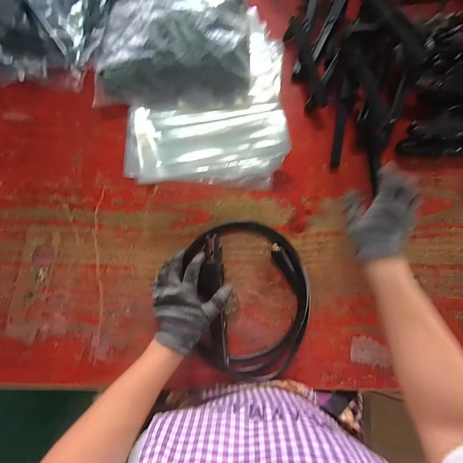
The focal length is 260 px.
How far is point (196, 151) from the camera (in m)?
0.47
